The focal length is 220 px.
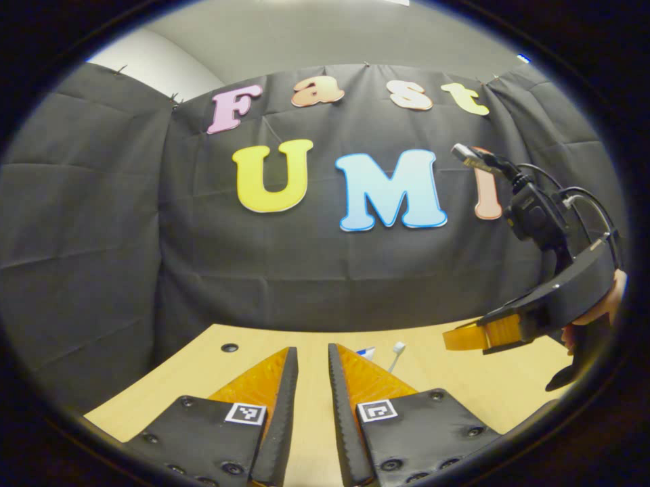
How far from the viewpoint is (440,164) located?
0.798m

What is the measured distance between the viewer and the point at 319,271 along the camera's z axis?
0.811 meters

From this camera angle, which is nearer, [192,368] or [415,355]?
[192,368]

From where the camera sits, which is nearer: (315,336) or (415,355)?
(415,355)

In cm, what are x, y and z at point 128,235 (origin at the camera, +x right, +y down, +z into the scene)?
(-91.6, -5.7, 71.1)

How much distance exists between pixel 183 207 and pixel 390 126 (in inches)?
41.80

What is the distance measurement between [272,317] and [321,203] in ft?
1.812

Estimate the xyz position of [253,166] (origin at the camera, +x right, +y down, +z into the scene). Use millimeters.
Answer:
(-304, -384, 856)

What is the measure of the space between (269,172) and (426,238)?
2.317ft

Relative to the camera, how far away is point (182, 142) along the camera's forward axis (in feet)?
2.952

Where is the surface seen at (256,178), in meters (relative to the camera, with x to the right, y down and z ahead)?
(-0.287, -0.319, 0.851)

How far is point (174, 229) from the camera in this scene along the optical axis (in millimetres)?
865

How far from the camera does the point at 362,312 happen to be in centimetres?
79.0

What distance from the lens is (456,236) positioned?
0.777 metres

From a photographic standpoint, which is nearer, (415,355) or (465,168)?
(415,355)

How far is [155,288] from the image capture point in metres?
0.836

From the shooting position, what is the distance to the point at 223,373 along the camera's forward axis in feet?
1.467

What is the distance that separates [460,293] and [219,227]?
1.076m

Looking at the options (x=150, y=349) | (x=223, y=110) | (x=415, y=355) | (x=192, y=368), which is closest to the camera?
(x=192, y=368)

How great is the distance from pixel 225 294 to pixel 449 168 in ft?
3.804

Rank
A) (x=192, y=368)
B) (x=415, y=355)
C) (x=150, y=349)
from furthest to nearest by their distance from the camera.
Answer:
(x=150, y=349)
(x=415, y=355)
(x=192, y=368)

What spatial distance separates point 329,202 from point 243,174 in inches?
16.00

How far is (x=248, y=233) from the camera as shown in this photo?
839 mm
